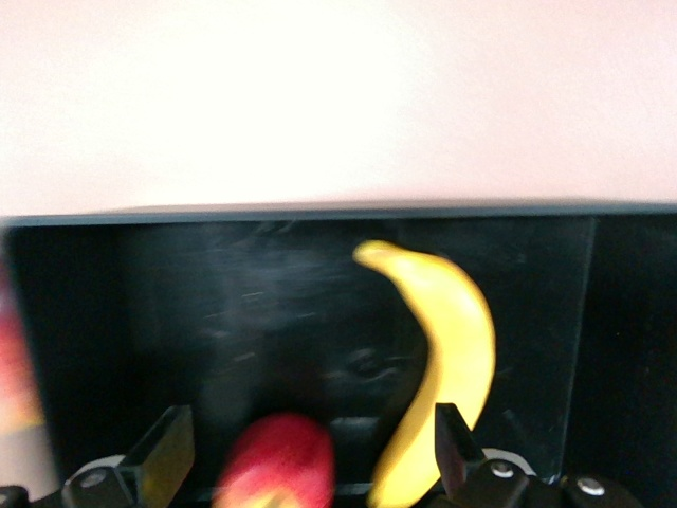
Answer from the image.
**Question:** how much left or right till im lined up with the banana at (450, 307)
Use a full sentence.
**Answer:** Seen from the wrist camera, the banana at (450, 307) is offset from the fingertips by 7.5cm right.

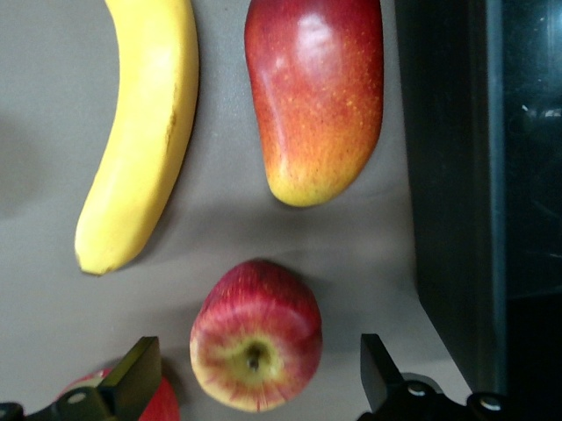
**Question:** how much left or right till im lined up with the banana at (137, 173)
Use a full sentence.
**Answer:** Seen from the wrist camera, the banana at (137, 173) is offset from the fingertips by 6.2cm left.

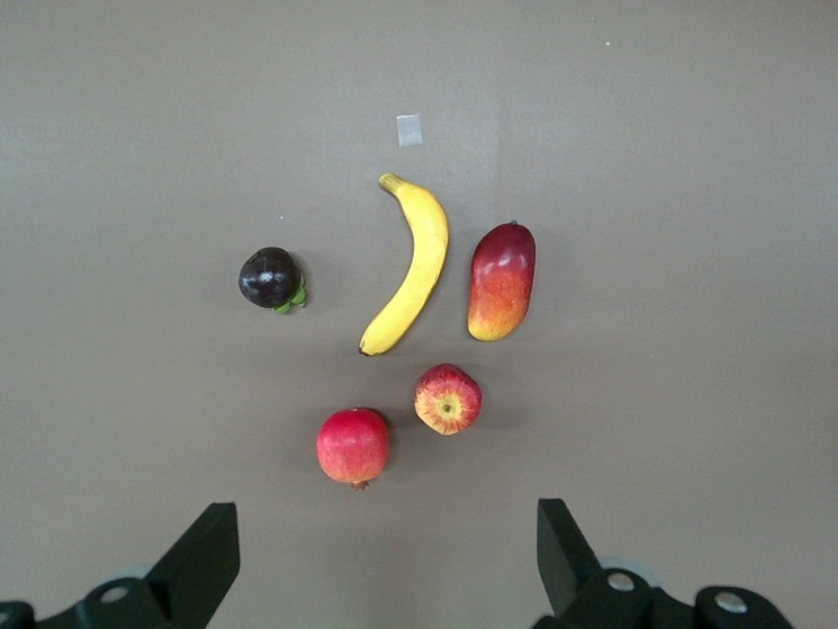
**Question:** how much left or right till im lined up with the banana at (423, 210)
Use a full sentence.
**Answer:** Seen from the wrist camera, the banana at (423, 210) is offset from the fingertips by 1.0cm right.

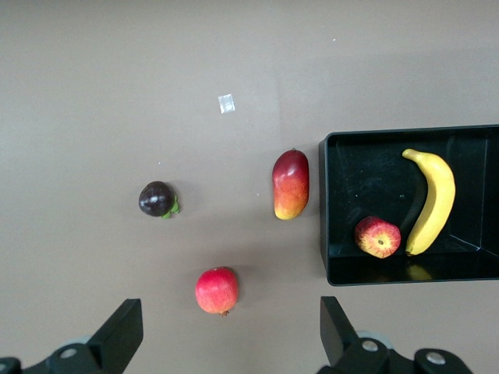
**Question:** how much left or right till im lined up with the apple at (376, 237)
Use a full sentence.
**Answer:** Seen from the wrist camera, the apple at (376, 237) is offset from the fingertips by 22.0cm right.

